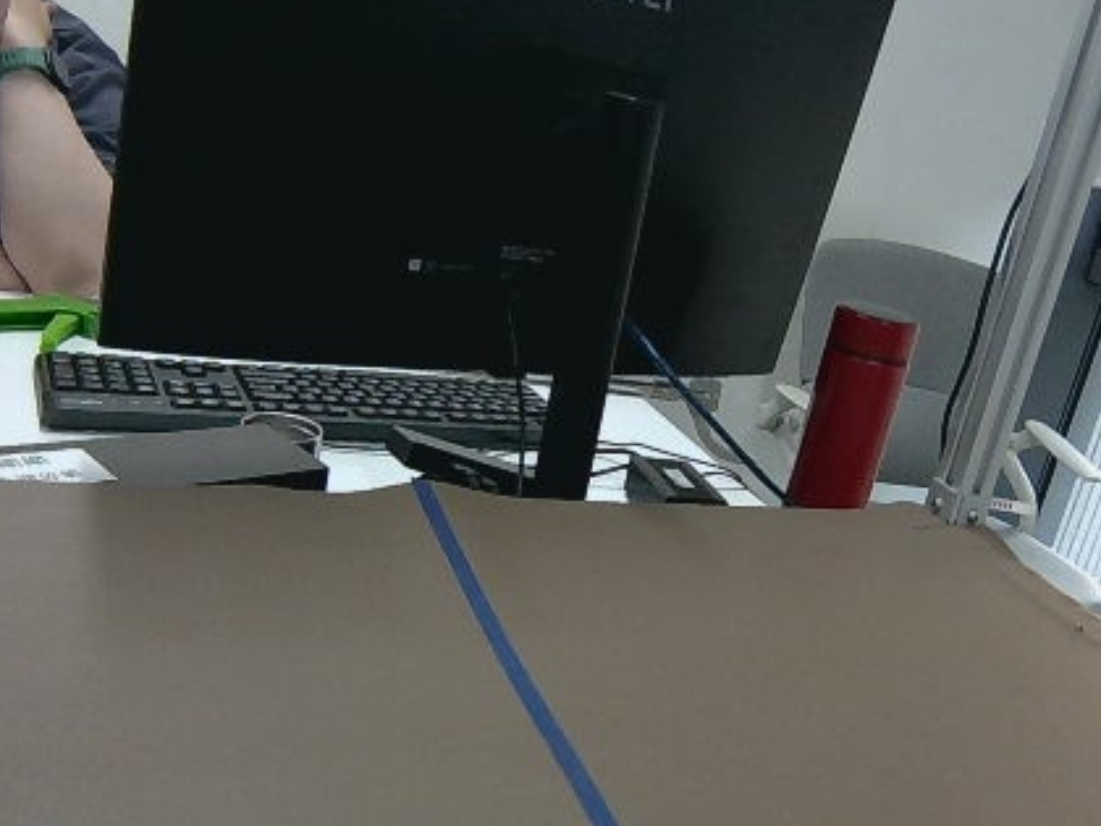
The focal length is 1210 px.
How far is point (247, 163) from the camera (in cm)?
68.3
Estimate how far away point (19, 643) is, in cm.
46.2
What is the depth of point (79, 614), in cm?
49.0
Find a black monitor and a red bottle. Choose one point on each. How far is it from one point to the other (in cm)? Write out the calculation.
Black monitor: pixel (389, 27), depth ~ 69.1 cm
Red bottle: pixel (866, 350), depth ~ 85.0 cm
Difference across the image ~ 34.2 cm
Depth difference = 85.0 - 69.1 = 15.9 cm
Straight-line distance = sqrt(difference across the image**2 + depth difference**2) = sqrt(34.2**2 + 15.9**2) = 37.7 cm
